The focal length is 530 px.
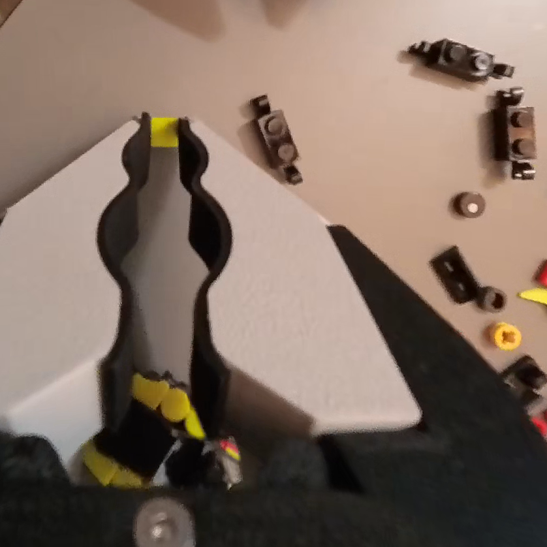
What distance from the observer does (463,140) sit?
171mm

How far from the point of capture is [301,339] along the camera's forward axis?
0.259ft

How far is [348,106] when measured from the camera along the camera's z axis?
0.16 m

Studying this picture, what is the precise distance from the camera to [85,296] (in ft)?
0.26

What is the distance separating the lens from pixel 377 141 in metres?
0.17

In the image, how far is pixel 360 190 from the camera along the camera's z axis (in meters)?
0.17

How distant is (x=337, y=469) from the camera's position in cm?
6.9
